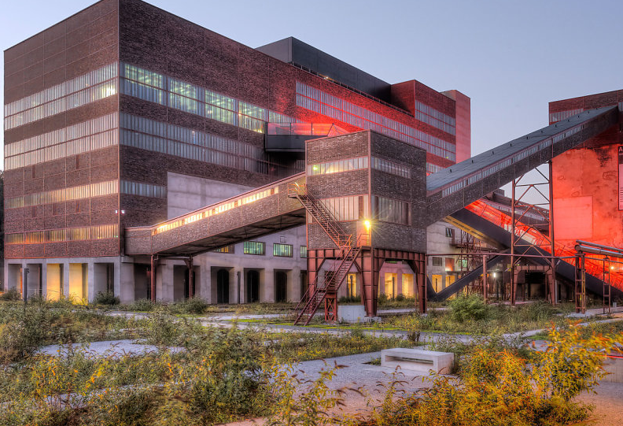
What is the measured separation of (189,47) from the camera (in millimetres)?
58632

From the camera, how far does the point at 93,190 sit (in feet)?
184

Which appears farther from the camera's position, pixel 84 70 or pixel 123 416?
pixel 84 70

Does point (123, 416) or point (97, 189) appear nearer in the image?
point (123, 416)

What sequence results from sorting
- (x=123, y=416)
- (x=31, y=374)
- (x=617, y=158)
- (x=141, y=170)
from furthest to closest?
(x=617, y=158) > (x=141, y=170) > (x=31, y=374) > (x=123, y=416)

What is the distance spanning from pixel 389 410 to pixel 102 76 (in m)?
53.0

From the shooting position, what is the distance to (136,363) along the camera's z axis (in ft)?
41.5

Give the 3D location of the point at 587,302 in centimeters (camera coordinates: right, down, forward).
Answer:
(2596, 845, 5312)

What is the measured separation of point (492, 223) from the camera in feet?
181

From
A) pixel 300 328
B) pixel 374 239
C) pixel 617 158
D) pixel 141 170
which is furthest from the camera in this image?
pixel 617 158

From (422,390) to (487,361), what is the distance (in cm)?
143

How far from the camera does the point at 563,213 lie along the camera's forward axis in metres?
69.0

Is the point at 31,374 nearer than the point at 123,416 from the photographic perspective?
No

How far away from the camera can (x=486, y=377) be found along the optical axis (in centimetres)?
998

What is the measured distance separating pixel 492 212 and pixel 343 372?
4658cm

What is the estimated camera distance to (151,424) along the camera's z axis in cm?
868

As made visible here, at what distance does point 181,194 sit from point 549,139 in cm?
3550

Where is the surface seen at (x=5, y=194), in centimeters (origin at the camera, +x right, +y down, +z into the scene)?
(-3469, -206, 6798)

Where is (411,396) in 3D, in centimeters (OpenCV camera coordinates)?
(171, 312, 976)

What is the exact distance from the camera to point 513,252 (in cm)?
4797

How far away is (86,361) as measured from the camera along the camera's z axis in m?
12.6

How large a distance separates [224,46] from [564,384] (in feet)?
190

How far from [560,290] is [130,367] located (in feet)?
224
